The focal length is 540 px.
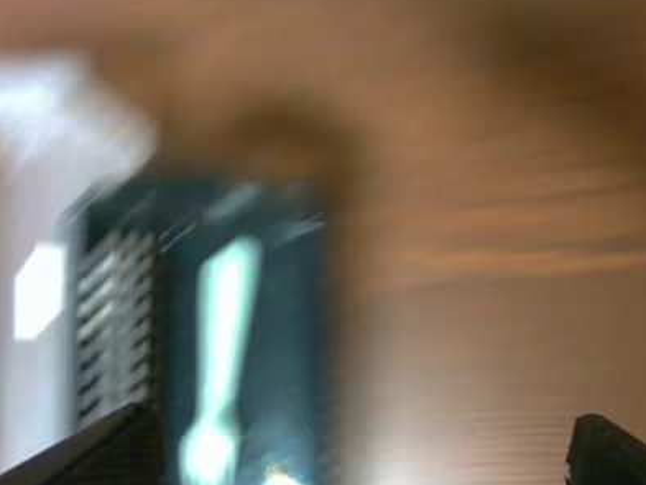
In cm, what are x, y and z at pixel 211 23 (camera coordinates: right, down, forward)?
(-7.3, -14.5, 36.2)

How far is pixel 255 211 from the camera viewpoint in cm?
34.3

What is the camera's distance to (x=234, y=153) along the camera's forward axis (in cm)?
35.3

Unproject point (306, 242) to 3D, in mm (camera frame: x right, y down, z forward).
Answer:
(-10, 0, 337)

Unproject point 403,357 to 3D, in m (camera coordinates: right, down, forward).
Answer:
(0.050, 0.071, 0.323)

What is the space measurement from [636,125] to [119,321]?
1.082ft

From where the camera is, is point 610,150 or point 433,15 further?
point 433,15

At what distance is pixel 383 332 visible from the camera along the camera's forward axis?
326 mm

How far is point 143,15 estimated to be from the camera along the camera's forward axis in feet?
1.22

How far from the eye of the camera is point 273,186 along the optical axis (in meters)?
0.35

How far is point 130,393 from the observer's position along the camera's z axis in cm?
33.5

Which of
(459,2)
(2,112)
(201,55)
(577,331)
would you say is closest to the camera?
(577,331)

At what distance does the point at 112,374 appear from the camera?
1.048 feet

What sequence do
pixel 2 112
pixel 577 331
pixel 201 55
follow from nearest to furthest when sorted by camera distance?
pixel 577 331
pixel 201 55
pixel 2 112

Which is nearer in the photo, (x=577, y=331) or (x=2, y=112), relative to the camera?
(x=577, y=331)

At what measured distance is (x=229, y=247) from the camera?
341 mm

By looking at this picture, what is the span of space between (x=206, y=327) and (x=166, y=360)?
3.3 centimetres

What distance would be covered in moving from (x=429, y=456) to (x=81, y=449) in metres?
0.28

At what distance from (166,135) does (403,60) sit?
162mm

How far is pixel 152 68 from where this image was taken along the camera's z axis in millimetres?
369

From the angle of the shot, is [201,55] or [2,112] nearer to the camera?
[201,55]

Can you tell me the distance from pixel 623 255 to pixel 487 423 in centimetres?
12.8
